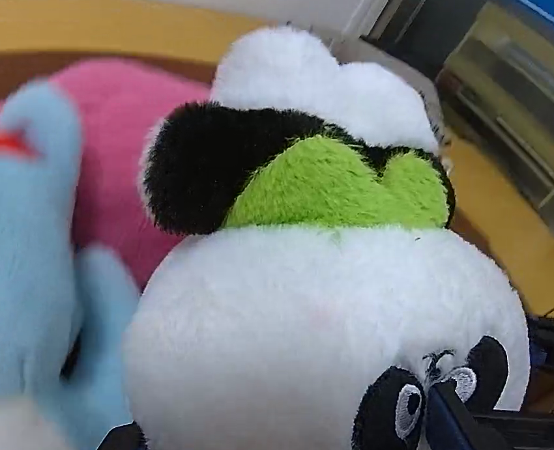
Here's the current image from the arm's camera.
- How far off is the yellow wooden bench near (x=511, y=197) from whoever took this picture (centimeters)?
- I'd estimate 70.6 cm.
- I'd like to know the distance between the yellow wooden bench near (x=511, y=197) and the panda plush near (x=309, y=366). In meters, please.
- Estimated: 0.774 m.
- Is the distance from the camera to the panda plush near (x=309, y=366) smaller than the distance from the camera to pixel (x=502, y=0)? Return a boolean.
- true
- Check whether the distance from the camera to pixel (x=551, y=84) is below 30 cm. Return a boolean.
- false
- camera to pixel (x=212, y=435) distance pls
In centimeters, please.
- Pixel (x=212, y=435) sits about 9.1 cm away.
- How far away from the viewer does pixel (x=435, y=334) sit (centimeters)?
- The camera is 10.9 cm from pixel (x=435, y=334).
